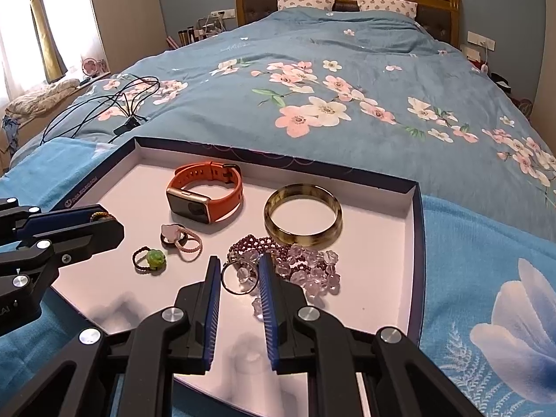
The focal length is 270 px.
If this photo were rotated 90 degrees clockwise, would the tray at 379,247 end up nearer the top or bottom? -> bottom
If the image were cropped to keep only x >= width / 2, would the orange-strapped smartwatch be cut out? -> yes
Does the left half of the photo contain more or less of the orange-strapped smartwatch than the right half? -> more
